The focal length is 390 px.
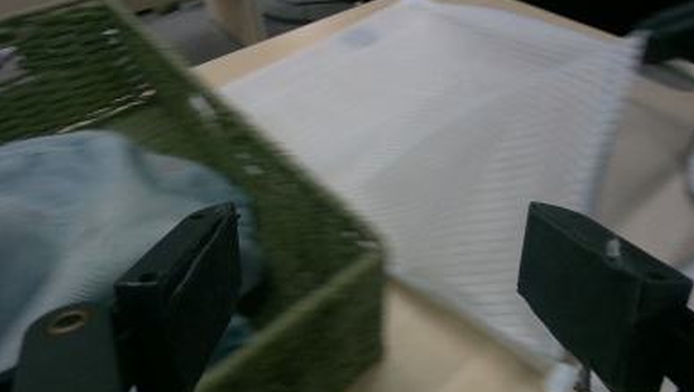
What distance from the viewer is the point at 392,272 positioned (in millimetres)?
285

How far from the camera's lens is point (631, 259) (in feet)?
0.227

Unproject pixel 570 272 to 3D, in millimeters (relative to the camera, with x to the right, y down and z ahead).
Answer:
(46, 16, 79)

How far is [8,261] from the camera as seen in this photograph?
0.199m

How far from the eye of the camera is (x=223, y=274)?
8.7 cm

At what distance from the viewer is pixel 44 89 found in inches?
14.69

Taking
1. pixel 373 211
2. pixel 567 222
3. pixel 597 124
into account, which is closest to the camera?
pixel 567 222

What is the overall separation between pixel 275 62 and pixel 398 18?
19.6 cm

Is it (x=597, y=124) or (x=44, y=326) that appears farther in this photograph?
(x=597, y=124)

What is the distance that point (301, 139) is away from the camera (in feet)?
1.261

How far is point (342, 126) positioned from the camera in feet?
1.301

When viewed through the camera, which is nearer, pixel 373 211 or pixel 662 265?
pixel 662 265

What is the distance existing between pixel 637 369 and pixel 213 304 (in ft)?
0.261

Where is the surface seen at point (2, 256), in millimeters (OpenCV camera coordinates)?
(-175, 31, 199)

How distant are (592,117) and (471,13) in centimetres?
38.5

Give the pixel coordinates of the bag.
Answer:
(435, 117)

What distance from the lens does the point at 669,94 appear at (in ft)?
1.344

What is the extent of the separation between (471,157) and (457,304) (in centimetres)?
10.8
